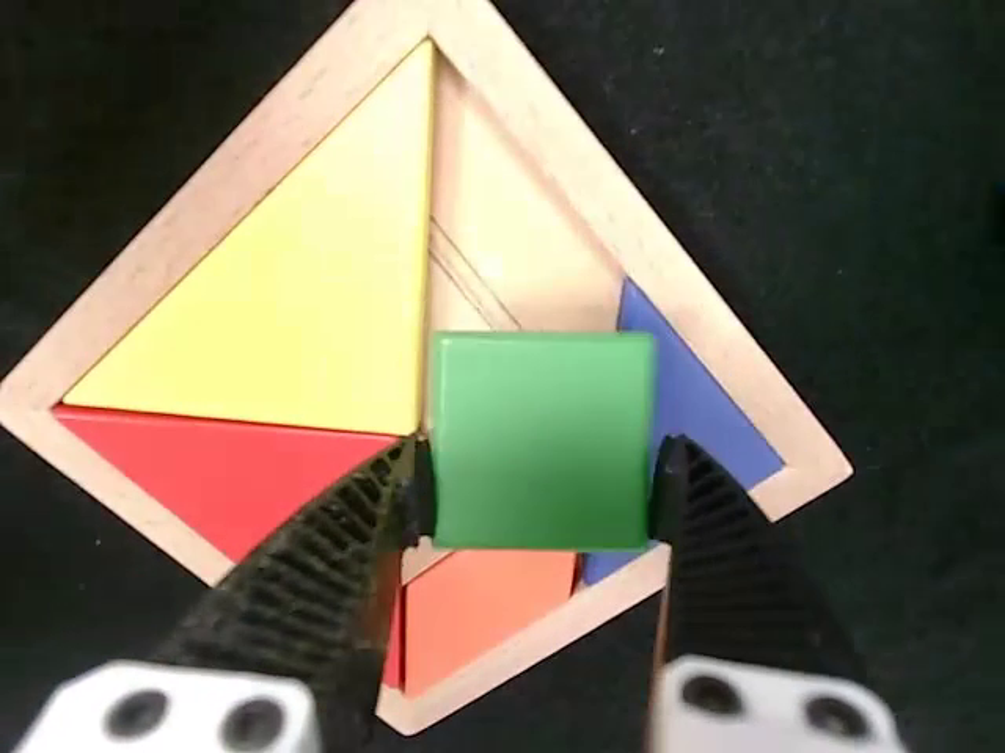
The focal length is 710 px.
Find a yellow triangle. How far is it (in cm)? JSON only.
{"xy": [291, 328], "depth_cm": 12.6}
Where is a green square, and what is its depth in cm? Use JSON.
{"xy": [542, 416], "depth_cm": 11.8}
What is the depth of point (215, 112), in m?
0.114
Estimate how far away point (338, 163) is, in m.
0.114
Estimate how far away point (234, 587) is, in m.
0.092
